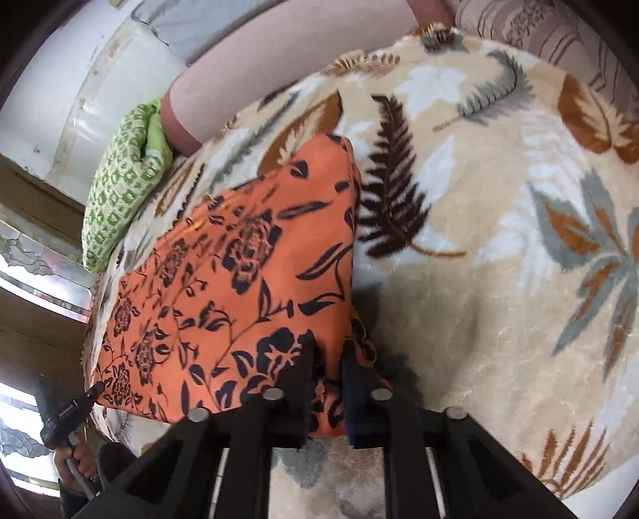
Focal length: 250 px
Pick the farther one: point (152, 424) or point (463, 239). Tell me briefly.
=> Of the pair point (152, 424) and point (463, 239), the one farther out is point (152, 424).
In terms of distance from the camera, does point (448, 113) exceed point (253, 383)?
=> yes
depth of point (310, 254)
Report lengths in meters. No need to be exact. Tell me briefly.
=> Point (310, 254) appears at a camera distance of 0.15 metres.
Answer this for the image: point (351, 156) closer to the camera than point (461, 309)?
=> no
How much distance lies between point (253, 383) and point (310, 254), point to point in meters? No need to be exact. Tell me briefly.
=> Measured point to point, point (253, 383) and point (310, 254) are 0.09 metres apart.
